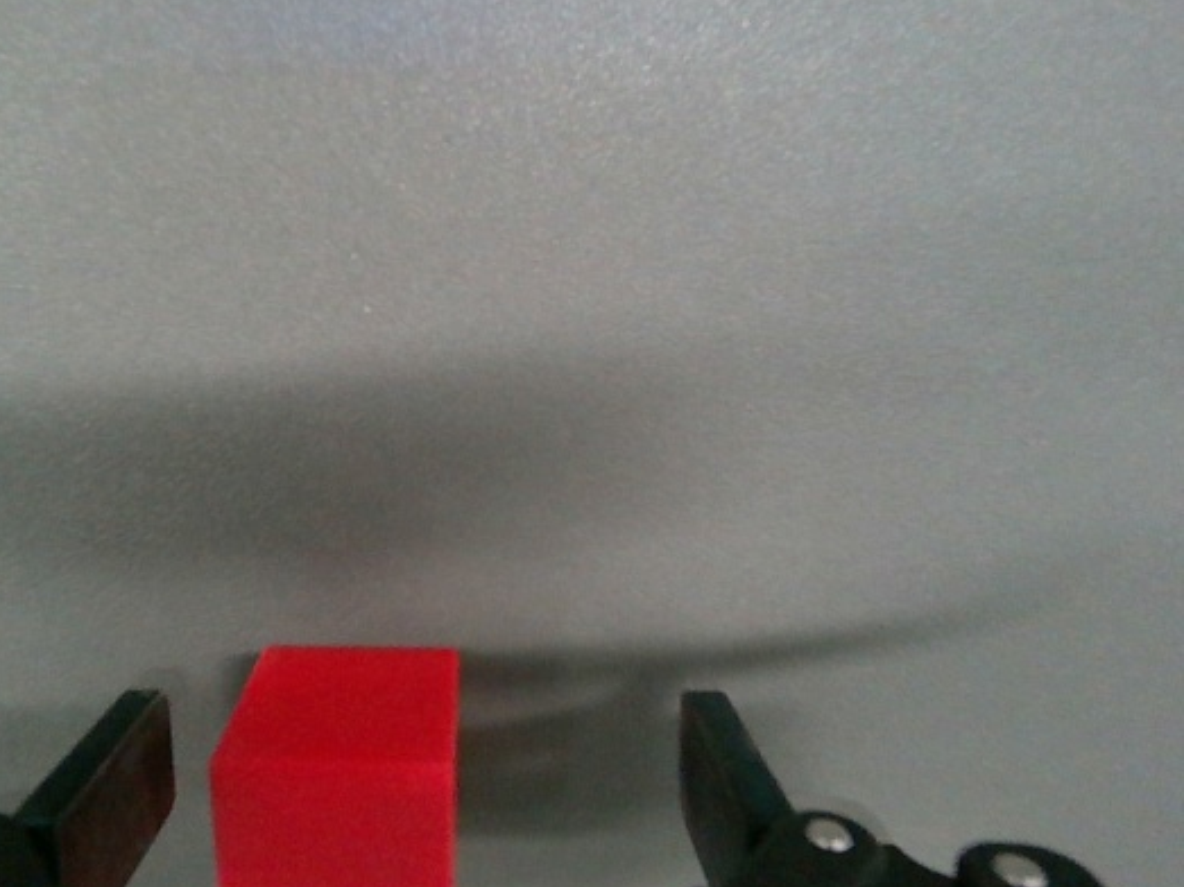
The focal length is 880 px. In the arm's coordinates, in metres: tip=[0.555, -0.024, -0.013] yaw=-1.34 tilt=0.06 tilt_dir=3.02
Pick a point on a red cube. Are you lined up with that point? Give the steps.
Red cube: pixel (340, 797)
Where the gripper would land: (407, 734)
Offset right in the image ≈ -0.005 m
Offset up in the image ≈ 0.017 m (measured parallel to the ground, though from here the point appears below the landing spot)
Image right, in the arm's axes = (cos(yaw), sin(yaw)) = (cos(-1.34), sin(-1.34)) = (0.229, -0.973)
Image up, in the arm's axes = (-sin(yaw), cos(yaw)) = (0.973, 0.229)
Move = offset right · image right + offset up · image up = -0.005 · (0.229, -0.973) + 0.017 · (0.973, 0.229) = (0.015, 0.009) m
Target = tip + move = (0.555, -0.024) + (0.015, 0.009) = (0.570, -0.015) m
Length of the move = √(0.015² + 0.009²) = 0.017 m
Lined up (within 0.02 m)? 0.017 < 0.02, so yes
